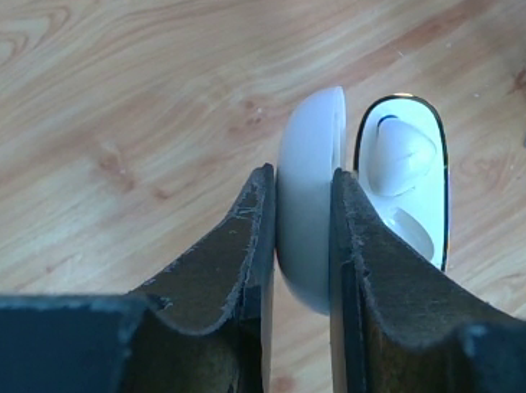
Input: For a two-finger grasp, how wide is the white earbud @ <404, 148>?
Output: It's about 1.5cm across.
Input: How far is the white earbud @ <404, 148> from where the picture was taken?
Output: Depth: 14.7cm.
